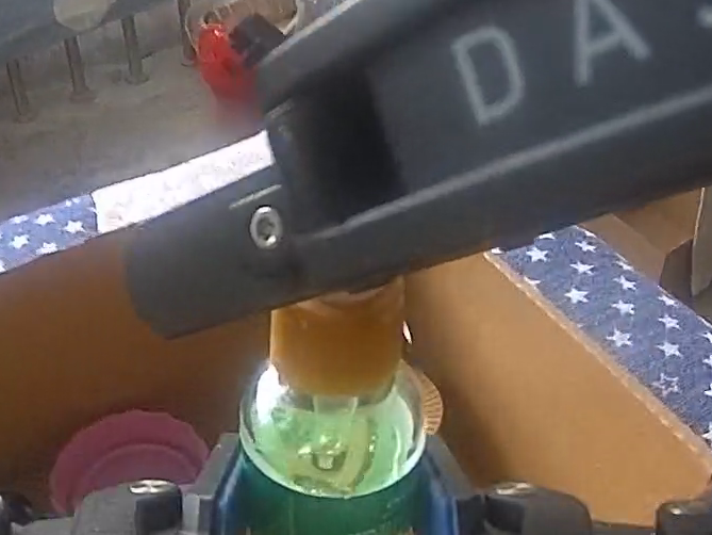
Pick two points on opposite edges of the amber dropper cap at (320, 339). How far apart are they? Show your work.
True span ≈ 1.8 cm
Edge pixels: (269, 339), (403, 339)
Apparent span = 403 - 269 = 134 px
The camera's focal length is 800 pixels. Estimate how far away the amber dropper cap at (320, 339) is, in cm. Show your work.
Depth = focal length × true span / apparent span = 800 × 1.8 / 134 = 10.7 cm
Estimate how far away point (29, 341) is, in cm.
32.7
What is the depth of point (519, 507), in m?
0.104
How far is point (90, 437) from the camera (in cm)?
35.2
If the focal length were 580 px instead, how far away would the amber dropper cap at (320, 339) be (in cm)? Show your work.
Depth = focal length × true span / apparent span = 580 × 1.8 / 134 = 7.8 cm
